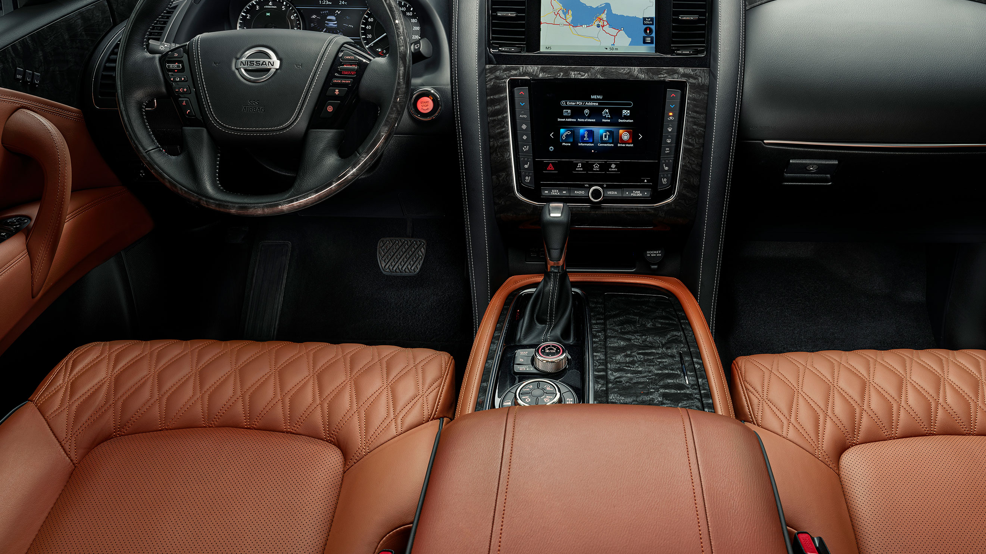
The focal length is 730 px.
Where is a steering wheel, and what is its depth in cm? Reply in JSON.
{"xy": [262, 84], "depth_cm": 93.7}
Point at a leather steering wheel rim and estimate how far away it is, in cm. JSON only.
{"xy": [319, 141], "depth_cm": 96.3}
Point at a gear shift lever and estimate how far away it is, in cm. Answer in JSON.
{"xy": [553, 287], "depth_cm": 98.8}
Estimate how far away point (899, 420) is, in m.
0.82
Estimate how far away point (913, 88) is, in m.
1.10
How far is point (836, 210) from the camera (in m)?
1.27
